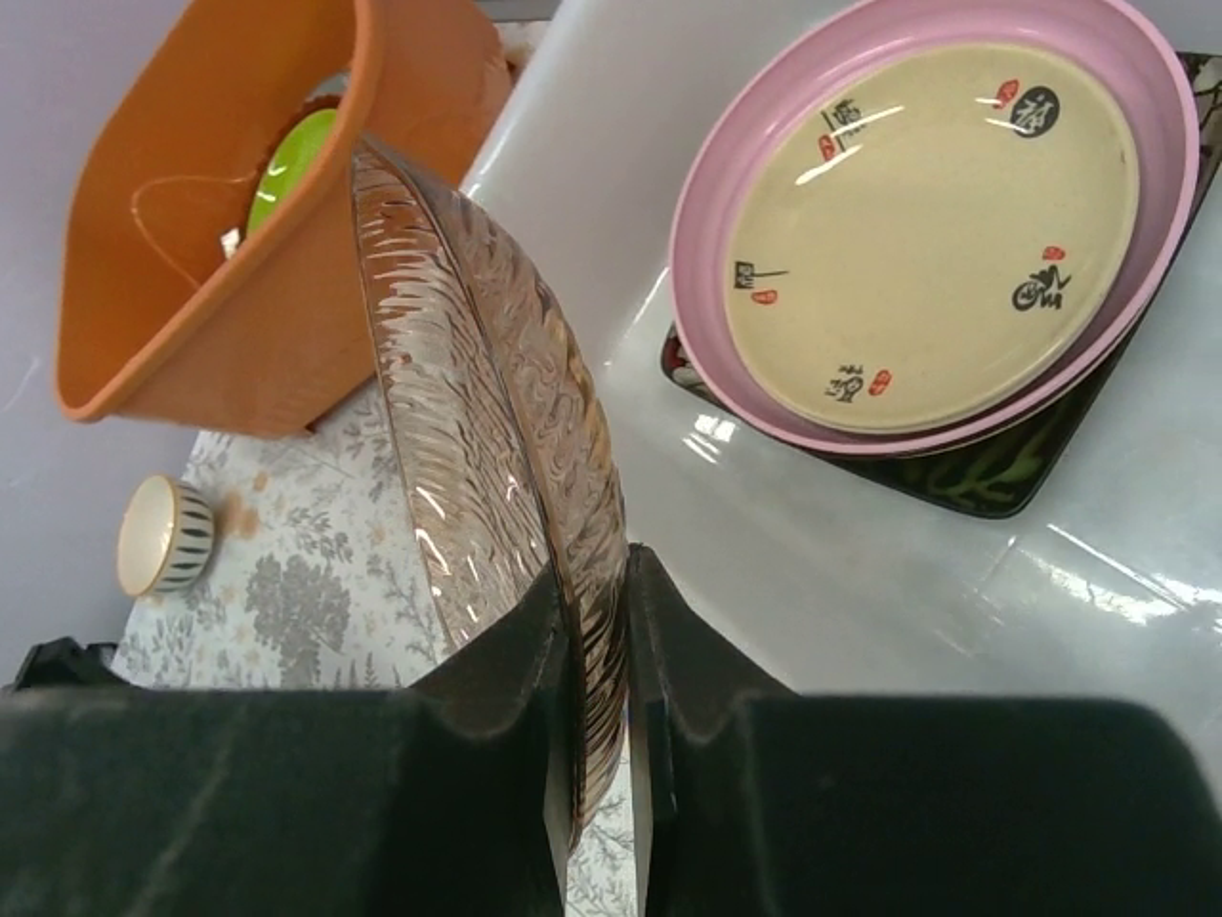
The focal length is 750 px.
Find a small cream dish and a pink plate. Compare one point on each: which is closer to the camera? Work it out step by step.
Small cream dish: at (153, 533), depth ≈ 66.6 cm
Pink plate: at (1146, 115), depth ≈ 25.0 cm
Comparison: 25.0 < 66.6
Closer: pink plate
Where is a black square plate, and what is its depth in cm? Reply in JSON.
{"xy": [993, 478], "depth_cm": 29.0}
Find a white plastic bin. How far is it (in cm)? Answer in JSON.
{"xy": [841, 574], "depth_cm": 34.4}
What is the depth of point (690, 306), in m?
0.345
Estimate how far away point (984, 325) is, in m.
0.269
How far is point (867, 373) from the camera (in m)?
0.290
